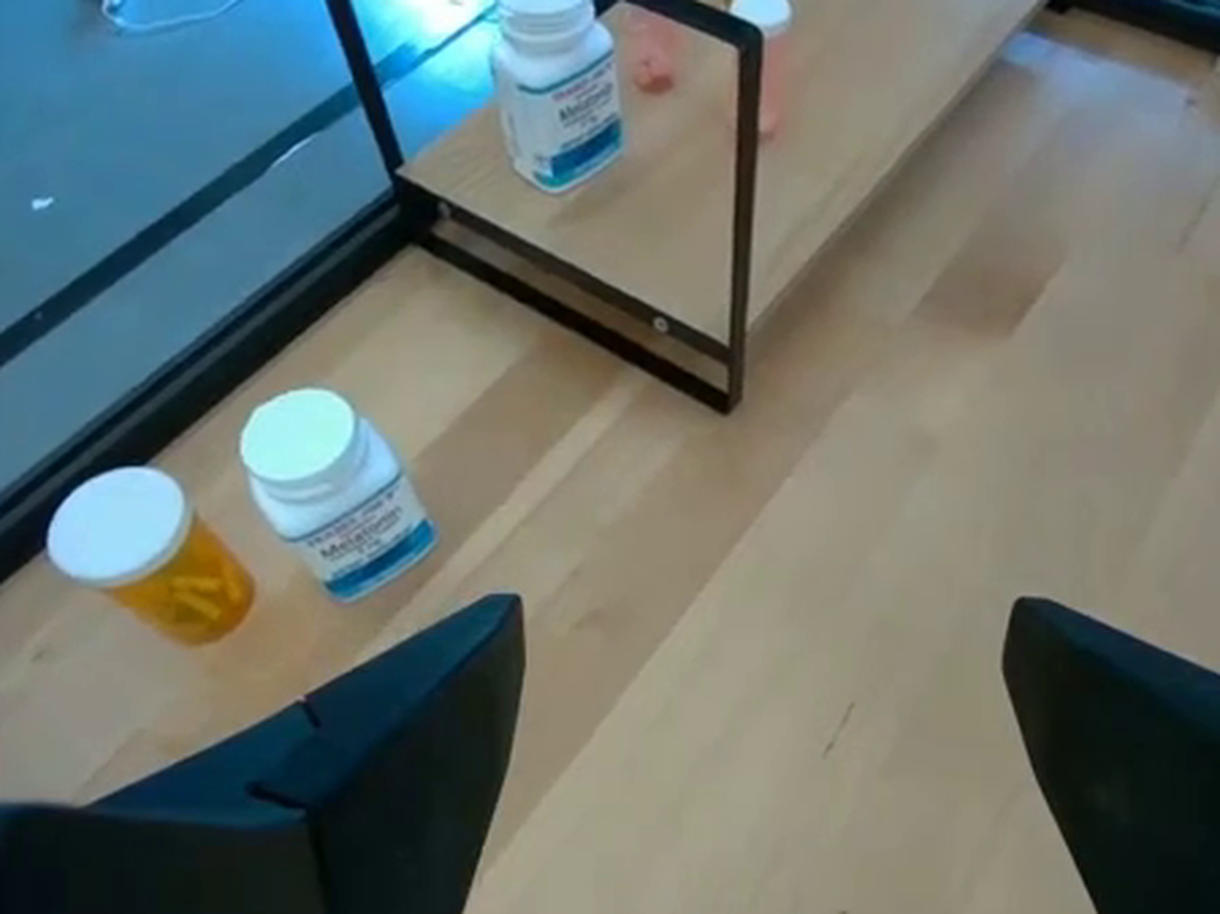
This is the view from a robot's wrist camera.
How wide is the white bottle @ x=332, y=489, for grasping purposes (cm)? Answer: around 4.9 cm
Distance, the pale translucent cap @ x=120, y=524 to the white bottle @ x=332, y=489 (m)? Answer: around 0.073 m
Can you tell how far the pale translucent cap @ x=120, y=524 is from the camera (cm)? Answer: around 29.8 cm
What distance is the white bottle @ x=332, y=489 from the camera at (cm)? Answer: around 30.1 cm
